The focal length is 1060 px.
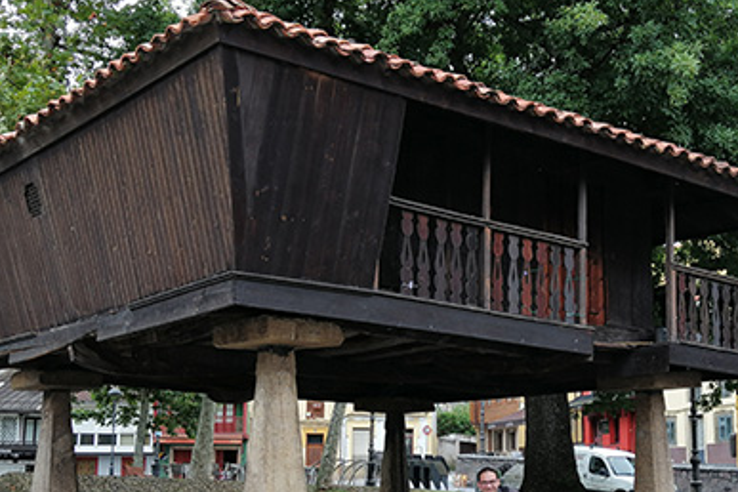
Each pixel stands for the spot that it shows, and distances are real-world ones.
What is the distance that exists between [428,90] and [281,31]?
1716 mm

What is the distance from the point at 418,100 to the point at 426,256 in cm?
151

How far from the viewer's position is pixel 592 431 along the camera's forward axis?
57678mm

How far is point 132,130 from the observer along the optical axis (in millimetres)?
10467

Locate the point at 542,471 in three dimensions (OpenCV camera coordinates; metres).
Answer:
(3.55, 4.63, 21.39)

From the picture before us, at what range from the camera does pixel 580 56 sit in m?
16.1

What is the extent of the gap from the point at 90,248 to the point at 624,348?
634 centimetres

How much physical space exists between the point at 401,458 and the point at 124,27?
914 cm

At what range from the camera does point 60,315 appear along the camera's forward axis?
1230 cm

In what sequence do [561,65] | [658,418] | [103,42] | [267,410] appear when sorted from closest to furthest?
1. [267,410]
2. [658,418]
3. [561,65]
4. [103,42]

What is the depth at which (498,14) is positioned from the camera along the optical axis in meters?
16.7

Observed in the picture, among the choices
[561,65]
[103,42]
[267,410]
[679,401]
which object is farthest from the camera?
[679,401]

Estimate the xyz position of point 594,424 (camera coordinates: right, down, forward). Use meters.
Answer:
(11.80, 9.35, 54.75)

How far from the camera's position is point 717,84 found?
1533cm

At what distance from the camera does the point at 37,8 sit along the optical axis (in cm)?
1799

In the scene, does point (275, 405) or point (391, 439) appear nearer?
point (275, 405)

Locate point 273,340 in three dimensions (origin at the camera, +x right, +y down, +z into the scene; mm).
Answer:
(-873, 869, 9785)

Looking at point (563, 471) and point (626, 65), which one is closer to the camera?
point (626, 65)

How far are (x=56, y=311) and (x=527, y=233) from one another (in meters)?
5.46

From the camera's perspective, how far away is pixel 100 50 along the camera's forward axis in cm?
2024

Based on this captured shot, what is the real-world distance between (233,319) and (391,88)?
8.64 ft

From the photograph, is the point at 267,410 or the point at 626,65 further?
the point at 626,65

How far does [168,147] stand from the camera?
1000 centimetres
